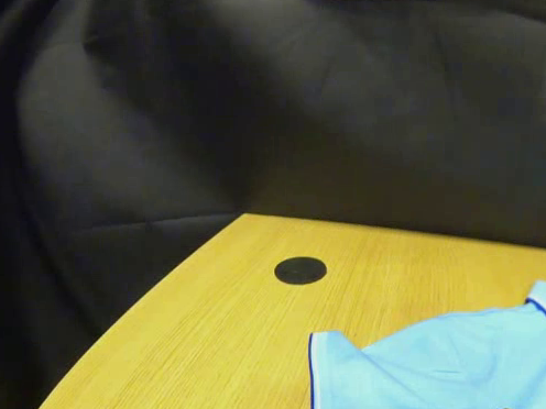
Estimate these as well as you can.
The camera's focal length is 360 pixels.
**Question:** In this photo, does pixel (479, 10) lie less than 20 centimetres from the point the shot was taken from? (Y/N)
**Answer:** N

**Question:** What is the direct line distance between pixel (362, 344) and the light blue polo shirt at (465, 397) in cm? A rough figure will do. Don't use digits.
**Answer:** eight centimetres

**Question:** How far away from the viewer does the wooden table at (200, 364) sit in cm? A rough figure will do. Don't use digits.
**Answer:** twenty-two centimetres

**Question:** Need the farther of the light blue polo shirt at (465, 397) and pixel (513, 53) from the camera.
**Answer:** pixel (513, 53)

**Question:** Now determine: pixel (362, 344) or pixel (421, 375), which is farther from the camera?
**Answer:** pixel (362, 344)

